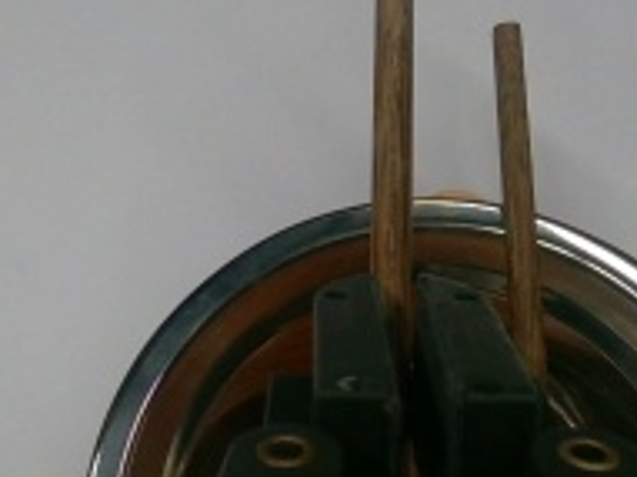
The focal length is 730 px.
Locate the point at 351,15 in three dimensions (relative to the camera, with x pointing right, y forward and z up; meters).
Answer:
(0.012, 0.272, 0.082)

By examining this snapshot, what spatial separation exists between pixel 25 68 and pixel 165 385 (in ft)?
0.559

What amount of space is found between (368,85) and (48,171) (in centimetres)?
11.4

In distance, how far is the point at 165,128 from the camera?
253mm

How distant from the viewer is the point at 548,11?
26.4 cm

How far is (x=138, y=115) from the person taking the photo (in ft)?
0.846

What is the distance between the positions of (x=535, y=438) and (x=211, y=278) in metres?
0.104

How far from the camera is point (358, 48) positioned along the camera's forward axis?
10.37 inches

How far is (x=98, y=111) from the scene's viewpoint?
0.854 ft

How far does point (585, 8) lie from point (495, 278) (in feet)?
0.467

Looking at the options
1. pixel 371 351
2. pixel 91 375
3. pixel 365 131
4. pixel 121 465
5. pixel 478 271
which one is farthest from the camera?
pixel 365 131

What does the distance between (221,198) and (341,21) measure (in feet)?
0.277

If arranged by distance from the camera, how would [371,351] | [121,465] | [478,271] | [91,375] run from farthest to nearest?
[91,375]
[478,271]
[121,465]
[371,351]

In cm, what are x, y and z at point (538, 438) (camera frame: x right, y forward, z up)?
(2.2, 7.2, -2.0)

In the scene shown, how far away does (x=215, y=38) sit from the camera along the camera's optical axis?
0.273m

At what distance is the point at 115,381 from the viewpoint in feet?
0.681

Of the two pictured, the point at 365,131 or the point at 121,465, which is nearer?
the point at 121,465

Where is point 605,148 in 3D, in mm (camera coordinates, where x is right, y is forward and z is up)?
(92, 232, 29)

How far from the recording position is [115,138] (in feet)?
0.831

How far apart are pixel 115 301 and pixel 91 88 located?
8.8 cm

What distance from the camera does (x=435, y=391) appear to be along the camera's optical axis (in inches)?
3.22

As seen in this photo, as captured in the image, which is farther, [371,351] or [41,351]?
[41,351]
